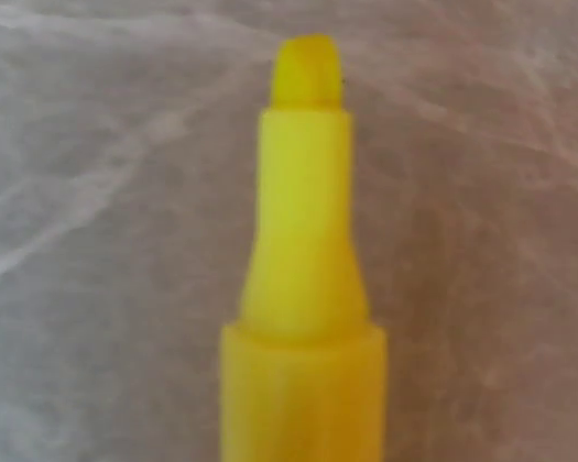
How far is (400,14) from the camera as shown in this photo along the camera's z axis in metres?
0.110

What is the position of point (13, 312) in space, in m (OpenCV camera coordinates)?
(-0.040, 0.011, 0.102)

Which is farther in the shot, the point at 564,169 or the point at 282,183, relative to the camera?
the point at 564,169

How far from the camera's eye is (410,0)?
11.1 centimetres

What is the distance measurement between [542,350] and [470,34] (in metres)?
0.051

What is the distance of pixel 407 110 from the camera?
0.359 feet

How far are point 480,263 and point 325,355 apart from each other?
5.3 cm

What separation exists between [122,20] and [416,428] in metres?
0.075

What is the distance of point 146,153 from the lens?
105 mm

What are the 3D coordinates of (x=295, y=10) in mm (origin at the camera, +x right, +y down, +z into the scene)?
(1, -33, 109)

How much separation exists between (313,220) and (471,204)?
2.01 inches

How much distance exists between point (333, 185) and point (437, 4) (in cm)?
5.9

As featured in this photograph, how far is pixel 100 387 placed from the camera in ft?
0.336

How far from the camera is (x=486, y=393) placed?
0.355ft

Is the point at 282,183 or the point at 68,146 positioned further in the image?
the point at 68,146

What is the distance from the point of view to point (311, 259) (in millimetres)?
65

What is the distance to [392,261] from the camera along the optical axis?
10.8 centimetres

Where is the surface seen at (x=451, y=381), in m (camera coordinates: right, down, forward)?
(0.025, 0.022, 0.108)

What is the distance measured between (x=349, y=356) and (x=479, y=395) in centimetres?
5.2

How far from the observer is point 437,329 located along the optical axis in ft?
0.354
